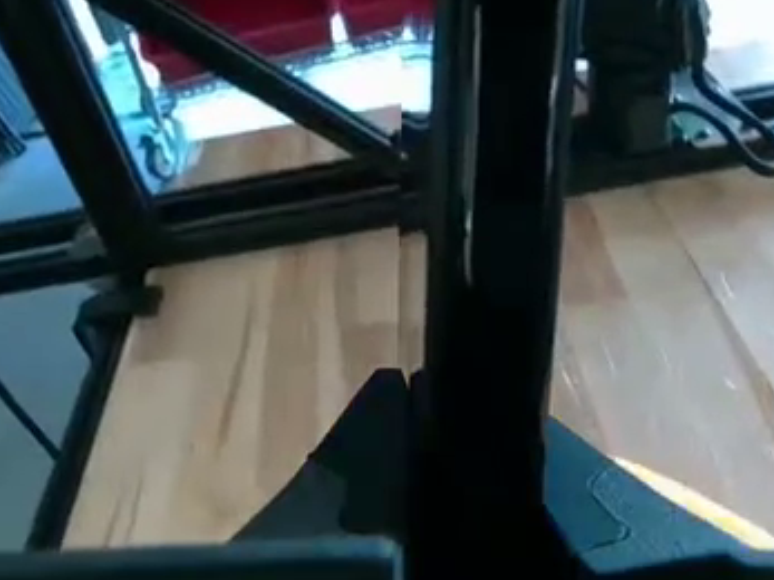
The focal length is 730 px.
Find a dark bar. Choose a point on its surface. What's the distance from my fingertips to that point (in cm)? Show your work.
Where the fingertips would meet: pixel (457, 405), depth ≈ 10.9 cm
Dark bar: pixel (63, 99), depth ≈ 43.9 cm
Forward = object depth - fingertip depth = 43.9 - 10.9 = 33.0 cm
Right of the fingertips ≈ -20.8 cm
Down from the fingertips ≈ -13.0 cm
Total distance = √(forward² + right² + down²) = √(33.0² + (-20.8)² + (-13.0)²) = 41.1 cm
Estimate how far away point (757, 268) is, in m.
0.426
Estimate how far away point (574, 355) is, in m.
0.399
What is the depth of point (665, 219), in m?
0.476
